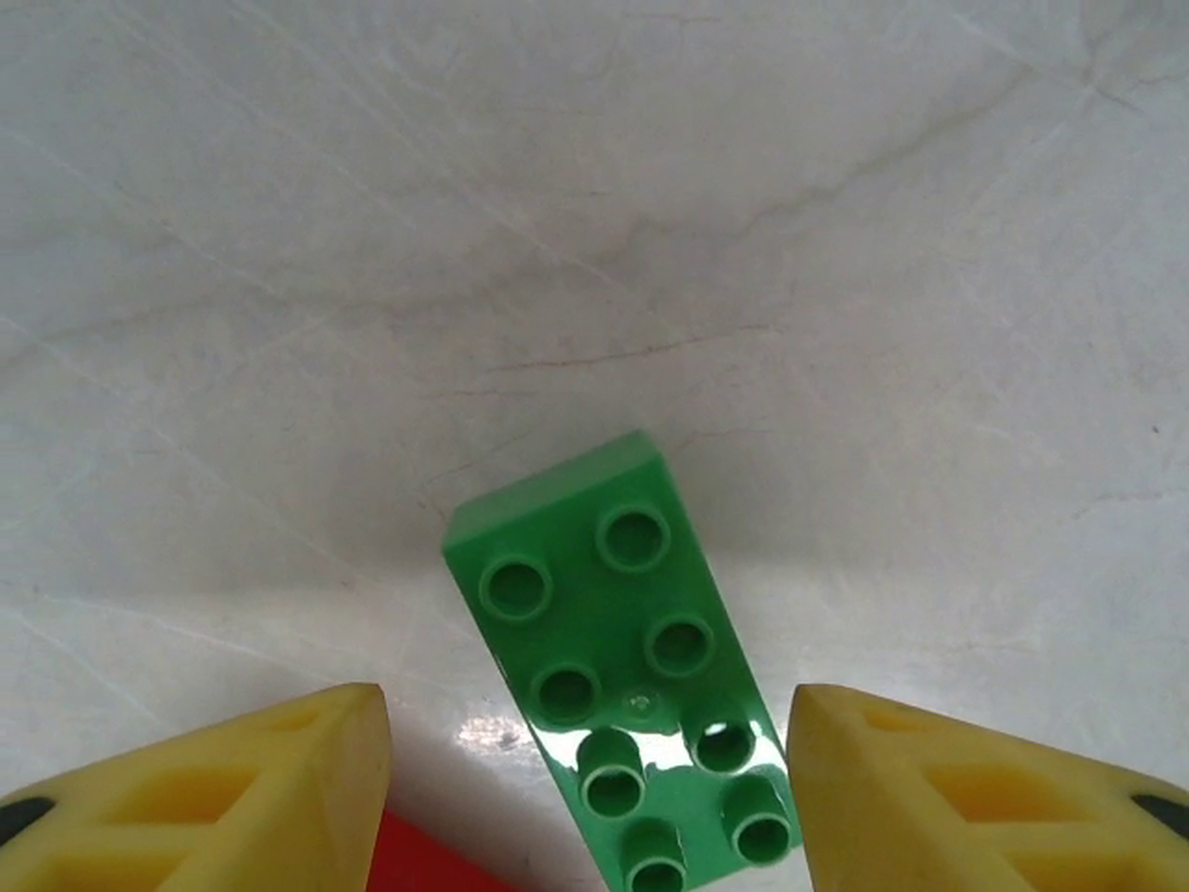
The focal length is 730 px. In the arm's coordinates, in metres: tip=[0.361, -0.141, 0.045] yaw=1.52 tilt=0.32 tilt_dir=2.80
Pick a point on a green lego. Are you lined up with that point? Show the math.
Green lego: at (580, 571)
Where the gripper would land: (587, 711)
Gap right in the picture ≈ -0.001 m
Gap up in the picture ≈ 0.019 m
Picture right, in the arm's axes = (cos(yaw), sin(yaw)) = (cos(1.52), sin(1.52)) = (0.051, 0.999)
Picture up, in the arm's axes = (-sin(yaw), cos(yaw)) = (-0.999, 0.051)
Move = gap right × picture right + gap up × picture up = -0.001 × (0.051, 0.999) + 0.019 × (-0.999, 0.051) = (-0.019, 0.000) m
New position = tip + move = (0.361, -0.141) + (-0.019, 0.000) = (0.342, -0.141) m
Length of the move = √((-0.019)² + 0.000²) = 0.019 m
Lined up (within 0.02 m)? 0.019 < 0.02, so yes
